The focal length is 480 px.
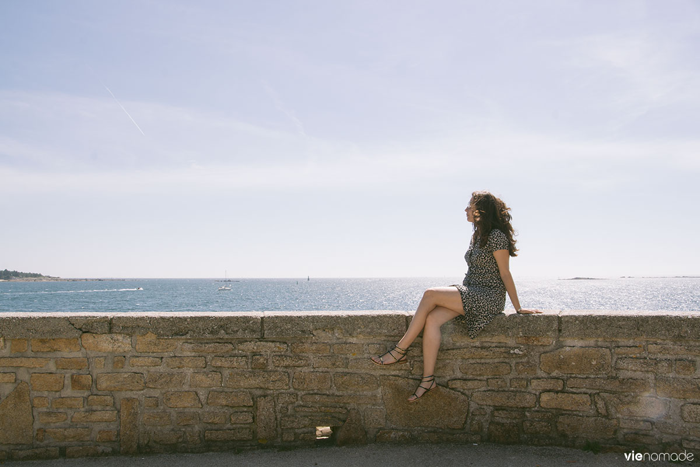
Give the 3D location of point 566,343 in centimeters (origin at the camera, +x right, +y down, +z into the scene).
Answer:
(163, 83, 361)

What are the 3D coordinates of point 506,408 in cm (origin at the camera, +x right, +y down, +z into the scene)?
(119, 134, 368)

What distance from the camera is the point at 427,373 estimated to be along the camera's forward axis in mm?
3629

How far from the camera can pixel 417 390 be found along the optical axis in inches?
142

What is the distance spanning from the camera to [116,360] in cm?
374

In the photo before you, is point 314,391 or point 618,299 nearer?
point 314,391

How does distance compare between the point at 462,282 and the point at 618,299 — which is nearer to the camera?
the point at 462,282

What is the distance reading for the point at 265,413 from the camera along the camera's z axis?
3.73 meters

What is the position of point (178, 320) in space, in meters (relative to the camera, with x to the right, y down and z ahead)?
(-1.33, 0.68, 3.73)

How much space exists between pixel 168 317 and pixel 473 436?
2530 millimetres

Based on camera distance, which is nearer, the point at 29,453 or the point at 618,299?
the point at 29,453

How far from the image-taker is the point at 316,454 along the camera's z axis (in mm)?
3559

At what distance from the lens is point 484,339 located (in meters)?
3.69

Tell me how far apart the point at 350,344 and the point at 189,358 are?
1264 millimetres

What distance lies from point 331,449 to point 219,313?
53.9 inches

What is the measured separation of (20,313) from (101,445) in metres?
1.21

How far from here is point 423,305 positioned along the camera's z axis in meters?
3.64

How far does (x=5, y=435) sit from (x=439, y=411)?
331 cm

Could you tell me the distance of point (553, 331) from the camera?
142 inches

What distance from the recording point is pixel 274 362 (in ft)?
12.3

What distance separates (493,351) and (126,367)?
9.31 ft
